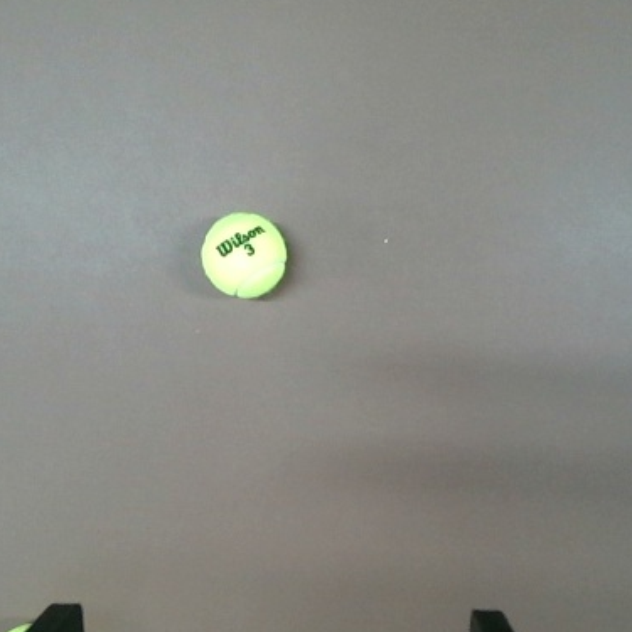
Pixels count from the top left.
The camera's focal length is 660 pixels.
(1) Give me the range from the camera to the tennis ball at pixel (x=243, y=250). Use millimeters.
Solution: The tennis ball at pixel (x=243, y=250) sits about 509 mm away.
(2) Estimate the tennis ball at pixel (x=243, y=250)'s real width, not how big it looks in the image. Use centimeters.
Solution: About 6.7 cm.
